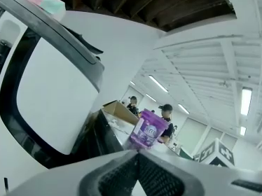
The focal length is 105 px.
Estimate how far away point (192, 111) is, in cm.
503.3
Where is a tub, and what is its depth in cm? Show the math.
Pixel: (150, 129)
Opposite edges: (137, 124), (157, 137)
Size in pixels = sqrt((157 - 137)^2 + (137 - 124)^2) = 24 px
Real size: about 11.9 cm
Depth = focal length * real size / size in pixels = 105 * 11.9 / 24 = 52.1 cm
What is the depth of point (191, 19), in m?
1.297
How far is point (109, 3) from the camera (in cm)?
109.9
